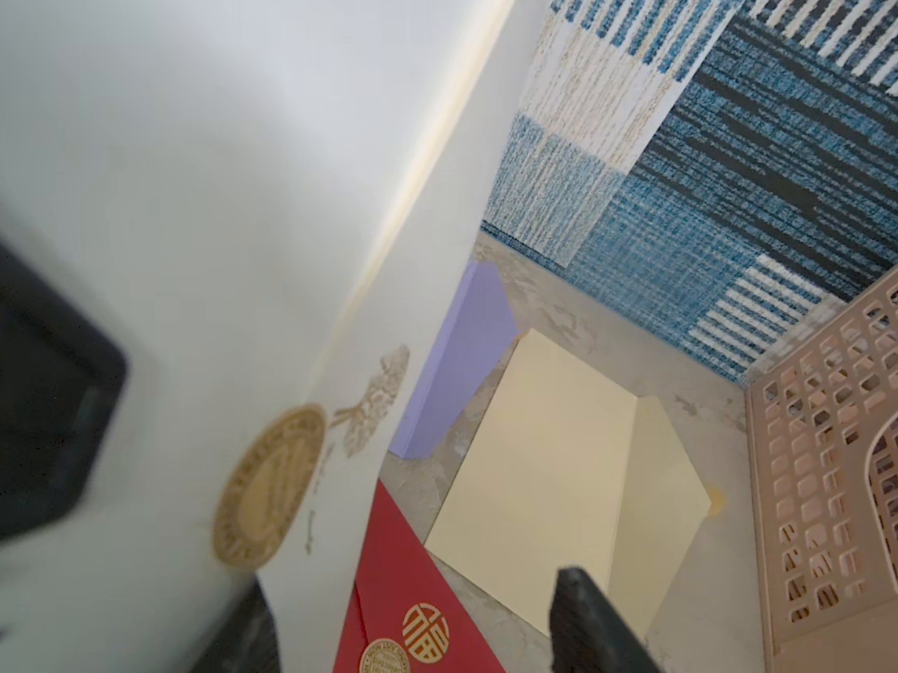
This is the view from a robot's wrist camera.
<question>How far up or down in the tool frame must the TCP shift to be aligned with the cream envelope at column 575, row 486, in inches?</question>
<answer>Down: 7.1 inches.</answer>
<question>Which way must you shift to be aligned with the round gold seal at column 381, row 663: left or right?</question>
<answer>Left.</answer>
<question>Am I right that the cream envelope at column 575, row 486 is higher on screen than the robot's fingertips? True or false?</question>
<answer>True.</answer>
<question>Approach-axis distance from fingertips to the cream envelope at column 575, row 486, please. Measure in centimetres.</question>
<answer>22.0 centimetres.</answer>
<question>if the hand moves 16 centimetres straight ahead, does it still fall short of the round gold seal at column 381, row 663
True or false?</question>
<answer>False.</answer>
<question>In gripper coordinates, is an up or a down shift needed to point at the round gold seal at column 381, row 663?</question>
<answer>Down.</answer>
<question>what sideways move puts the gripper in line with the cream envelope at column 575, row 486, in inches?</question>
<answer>Right: 4.1 inches.</answer>
